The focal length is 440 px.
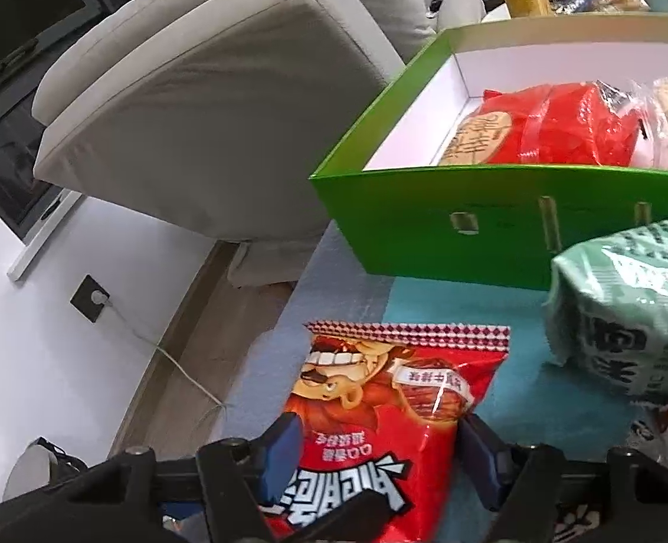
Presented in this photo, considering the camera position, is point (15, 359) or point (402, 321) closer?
point (402, 321)

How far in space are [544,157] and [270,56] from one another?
0.939 feet

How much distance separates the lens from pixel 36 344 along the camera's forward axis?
779 millimetres

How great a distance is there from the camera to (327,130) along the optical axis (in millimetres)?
486

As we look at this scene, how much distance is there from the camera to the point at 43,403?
30.13 inches

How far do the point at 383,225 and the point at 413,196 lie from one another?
2.7 centimetres

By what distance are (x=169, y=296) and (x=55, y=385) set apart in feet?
1.338

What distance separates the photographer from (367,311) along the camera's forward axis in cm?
22.1

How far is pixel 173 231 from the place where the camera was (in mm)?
1162

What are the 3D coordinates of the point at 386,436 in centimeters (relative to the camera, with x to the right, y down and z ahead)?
(1.5, 4.9, 12.5)

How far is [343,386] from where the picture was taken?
14.5cm

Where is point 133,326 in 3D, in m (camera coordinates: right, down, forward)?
(-0.505, 0.124, 1.014)

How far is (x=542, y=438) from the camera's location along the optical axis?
13.6 centimetres

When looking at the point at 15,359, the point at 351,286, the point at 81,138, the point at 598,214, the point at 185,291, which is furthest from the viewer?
the point at 185,291

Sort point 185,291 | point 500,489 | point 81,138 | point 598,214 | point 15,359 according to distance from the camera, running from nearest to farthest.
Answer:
point 500,489
point 598,214
point 81,138
point 15,359
point 185,291

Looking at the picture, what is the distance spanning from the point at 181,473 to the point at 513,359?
134 millimetres

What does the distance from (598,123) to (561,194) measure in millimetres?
72

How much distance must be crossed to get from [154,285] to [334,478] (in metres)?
1.073

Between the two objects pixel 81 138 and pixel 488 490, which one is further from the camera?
pixel 81 138

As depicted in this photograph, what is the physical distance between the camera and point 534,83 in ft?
0.947

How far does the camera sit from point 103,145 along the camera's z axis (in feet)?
1.632

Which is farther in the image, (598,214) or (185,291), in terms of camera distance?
(185,291)

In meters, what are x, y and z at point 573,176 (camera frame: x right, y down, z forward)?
(0.079, -0.034, 0.130)
